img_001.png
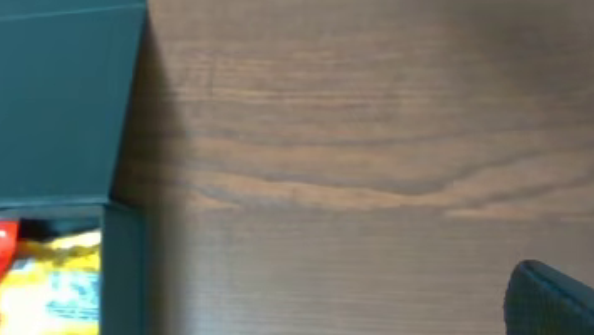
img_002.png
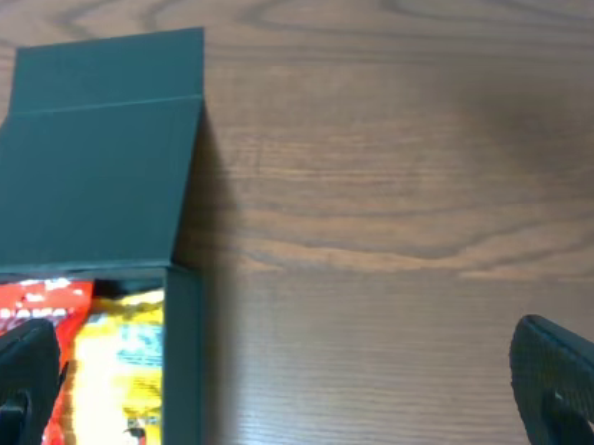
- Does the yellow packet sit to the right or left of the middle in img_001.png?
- left
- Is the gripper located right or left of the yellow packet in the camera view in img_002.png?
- right
